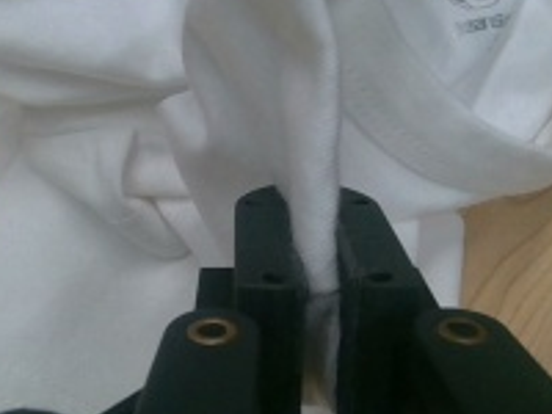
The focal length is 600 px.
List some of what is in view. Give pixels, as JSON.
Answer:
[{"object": "T-shirt", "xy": [263, 51]}]

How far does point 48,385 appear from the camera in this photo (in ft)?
0.45

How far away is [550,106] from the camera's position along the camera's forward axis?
0.17 metres

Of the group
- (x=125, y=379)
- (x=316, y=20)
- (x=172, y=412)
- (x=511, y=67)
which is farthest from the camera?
(x=511, y=67)

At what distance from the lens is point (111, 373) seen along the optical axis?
5.68 inches

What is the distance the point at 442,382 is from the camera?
66 mm

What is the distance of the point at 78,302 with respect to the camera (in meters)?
0.15

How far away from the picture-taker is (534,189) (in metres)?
0.17

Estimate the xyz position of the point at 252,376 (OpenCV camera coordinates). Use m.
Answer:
(-0.003, 0.018, 0.065)

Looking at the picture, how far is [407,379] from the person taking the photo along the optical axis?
0.08m

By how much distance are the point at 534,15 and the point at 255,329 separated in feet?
0.47

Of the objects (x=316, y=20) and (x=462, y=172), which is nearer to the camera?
(x=316, y=20)

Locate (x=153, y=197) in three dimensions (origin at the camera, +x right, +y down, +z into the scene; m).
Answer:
(-0.033, -0.003, 0.160)

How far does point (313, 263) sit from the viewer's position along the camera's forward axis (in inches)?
3.67

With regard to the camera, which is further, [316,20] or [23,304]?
[23,304]

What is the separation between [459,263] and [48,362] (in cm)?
11.0

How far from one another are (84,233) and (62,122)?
0.03 m
